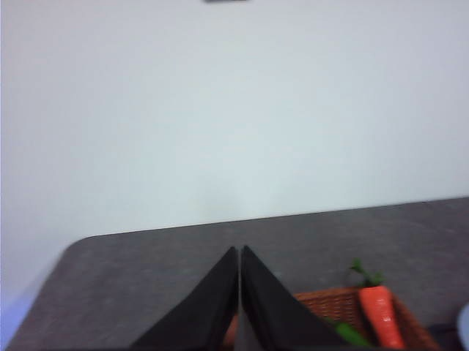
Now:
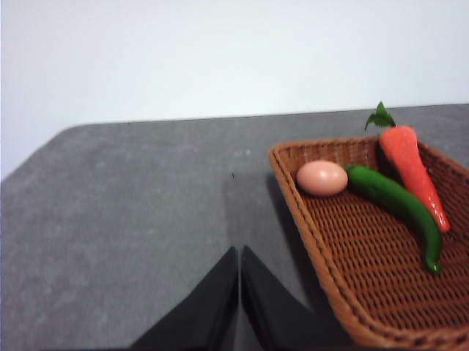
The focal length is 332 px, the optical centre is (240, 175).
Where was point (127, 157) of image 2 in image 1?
[131, 290]
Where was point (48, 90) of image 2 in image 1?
[54, 212]
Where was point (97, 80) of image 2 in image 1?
[100, 200]
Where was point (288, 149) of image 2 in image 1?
hidden
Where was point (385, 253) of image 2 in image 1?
out of view
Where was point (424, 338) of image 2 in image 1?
out of view
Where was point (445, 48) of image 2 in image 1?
[415, 157]
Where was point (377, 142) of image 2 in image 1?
[356, 295]
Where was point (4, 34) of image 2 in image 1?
[11, 168]
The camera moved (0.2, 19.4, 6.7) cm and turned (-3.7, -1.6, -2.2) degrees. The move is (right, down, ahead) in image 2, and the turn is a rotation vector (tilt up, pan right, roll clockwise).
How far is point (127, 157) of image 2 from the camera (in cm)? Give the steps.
Same point in image 1: (131, 290)
Lens distortion: small
With the camera's turn undone = (131, 290) rotated by (3.7, 1.6, 2.2) degrees = (139, 262)
Parallax in y = 262 - 157 = 105 px
Pixels from centre = 262 - 175 = 87 px
Depth = (focal length * move down - pixels from centre * move ahead) / parallax = (332 * 19.4 - 87 * 6.7) / 105 = (6440.8 - 582.9) / 105 = 5857.9 / 105 = 55.8 cm
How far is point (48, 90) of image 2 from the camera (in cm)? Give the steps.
Same point in image 1: (54, 212)
Lens distortion: small
With the camera's turn undone = (54, 212) rotated by (3.7, 1.6, 2.2) degrees = (66, 183)
Parallax in y = 183 - 90 = 93 px
Pixels from centre = 183 - 175 = 8 px
Depth = (focal length * move down - pixels from centre * move ahead) / parallax = (332 * 19.4 - 8 * 6.7) / 93 = (6440.8 - 53.6) / 93 = 6387.2 / 93 = 68.7 cm
